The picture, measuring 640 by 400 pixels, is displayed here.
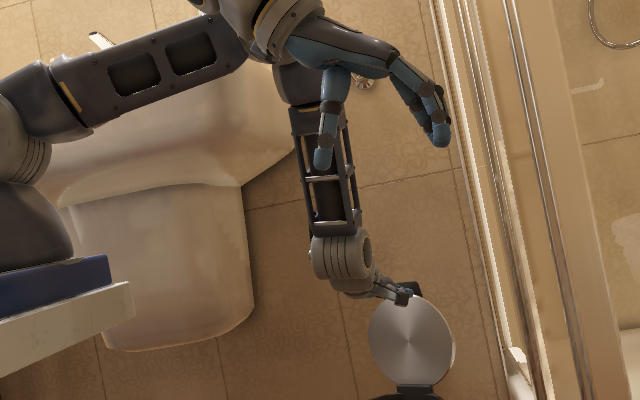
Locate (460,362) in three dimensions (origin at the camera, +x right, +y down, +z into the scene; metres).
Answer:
(0.306, 0.354, 1.294)

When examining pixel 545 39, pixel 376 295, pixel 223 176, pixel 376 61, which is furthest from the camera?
pixel 223 176

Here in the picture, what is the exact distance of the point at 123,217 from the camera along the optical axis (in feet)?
3.61

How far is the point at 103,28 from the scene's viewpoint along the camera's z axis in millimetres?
1408

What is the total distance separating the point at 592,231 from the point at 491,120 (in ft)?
1.38

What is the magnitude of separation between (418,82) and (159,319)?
2.749 feet

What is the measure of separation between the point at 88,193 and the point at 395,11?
74.6 centimetres

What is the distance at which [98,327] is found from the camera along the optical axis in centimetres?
65.5

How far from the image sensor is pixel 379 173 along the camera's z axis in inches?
51.73

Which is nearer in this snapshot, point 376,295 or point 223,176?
point 376,295

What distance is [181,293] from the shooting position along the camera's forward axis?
3.676 feet

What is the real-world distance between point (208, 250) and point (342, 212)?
0.42 metres

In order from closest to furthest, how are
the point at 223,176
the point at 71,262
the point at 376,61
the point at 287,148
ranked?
the point at 376,61
the point at 71,262
the point at 223,176
the point at 287,148

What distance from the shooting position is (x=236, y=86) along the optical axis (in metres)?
0.90

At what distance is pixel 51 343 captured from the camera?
57.0 centimetres

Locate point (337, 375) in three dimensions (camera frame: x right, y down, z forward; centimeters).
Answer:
(3.9, 39.5, 133.5)

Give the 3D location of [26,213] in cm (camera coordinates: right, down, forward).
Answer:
(-31.4, 1.4, 63.4)

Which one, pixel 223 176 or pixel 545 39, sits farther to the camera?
pixel 223 176

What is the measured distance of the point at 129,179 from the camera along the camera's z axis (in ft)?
3.34

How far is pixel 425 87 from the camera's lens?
1.528 feet

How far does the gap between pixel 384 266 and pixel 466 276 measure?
0.18m

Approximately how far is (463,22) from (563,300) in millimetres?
570

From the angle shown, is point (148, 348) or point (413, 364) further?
point (148, 348)
